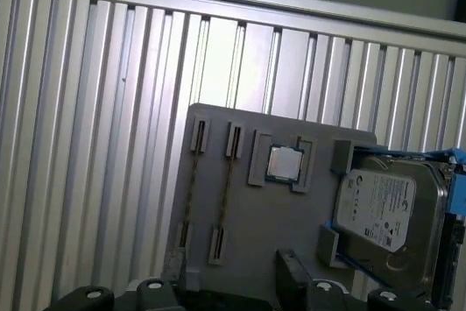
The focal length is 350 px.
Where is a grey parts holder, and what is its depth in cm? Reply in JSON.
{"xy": [271, 215], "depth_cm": 36.7}
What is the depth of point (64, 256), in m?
0.367
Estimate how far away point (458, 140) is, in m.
0.383
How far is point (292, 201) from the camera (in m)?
0.368
